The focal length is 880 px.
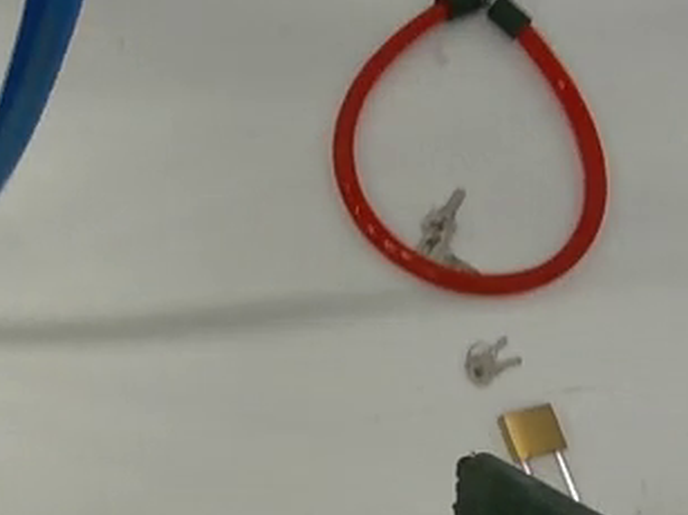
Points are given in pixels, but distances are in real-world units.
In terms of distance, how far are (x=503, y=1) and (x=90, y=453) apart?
1.309ft

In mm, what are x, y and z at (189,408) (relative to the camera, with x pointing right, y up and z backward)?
(-80, -78, -443)

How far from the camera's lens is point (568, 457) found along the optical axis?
488 mm

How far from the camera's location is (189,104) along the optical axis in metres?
0.536

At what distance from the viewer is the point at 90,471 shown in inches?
16.26

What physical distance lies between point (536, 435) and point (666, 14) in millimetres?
352

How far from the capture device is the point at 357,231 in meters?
0.523

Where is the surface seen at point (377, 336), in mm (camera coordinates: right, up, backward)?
(18, -45, -493)

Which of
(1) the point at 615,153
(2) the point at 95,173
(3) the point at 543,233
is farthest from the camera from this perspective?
(1) the point at 615,153

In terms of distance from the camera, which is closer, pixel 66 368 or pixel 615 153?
pixel 66 368

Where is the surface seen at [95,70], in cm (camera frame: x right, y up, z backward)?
(-15.0, 11.3, -53.0)

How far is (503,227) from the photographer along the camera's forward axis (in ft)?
1.811

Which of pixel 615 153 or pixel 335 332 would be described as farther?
pixel 615 153

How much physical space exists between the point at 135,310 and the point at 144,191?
0.247 feet

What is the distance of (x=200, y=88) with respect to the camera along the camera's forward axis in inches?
21.42

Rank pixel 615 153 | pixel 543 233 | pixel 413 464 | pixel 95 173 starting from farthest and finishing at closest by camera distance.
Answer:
pixel 615 153, pixel 543 233, pixel 95 173, pixel 413 464

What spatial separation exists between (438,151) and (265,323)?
166mm

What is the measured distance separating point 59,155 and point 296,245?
0.145 meters

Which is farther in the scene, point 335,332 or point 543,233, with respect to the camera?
point 543,233

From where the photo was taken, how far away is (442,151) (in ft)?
1.864

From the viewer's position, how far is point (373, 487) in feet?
1.476

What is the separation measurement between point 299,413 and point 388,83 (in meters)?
0.233

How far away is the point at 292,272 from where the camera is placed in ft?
1.635
